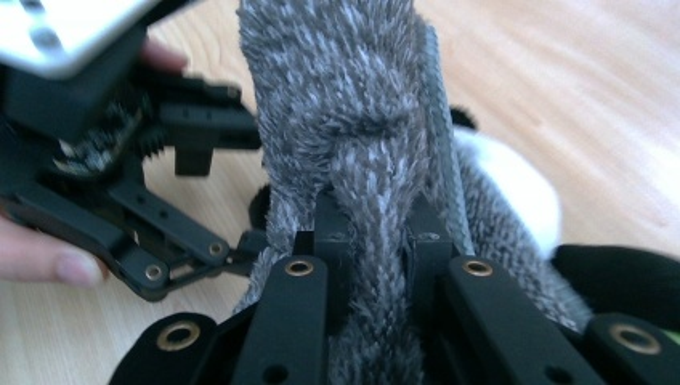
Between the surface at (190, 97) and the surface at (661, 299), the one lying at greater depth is the surface at (190, 97).
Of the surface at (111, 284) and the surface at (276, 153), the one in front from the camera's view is the surface at (276, 153).
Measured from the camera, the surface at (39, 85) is 99mm away.
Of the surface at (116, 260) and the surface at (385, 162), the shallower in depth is the surface at (385, 162).
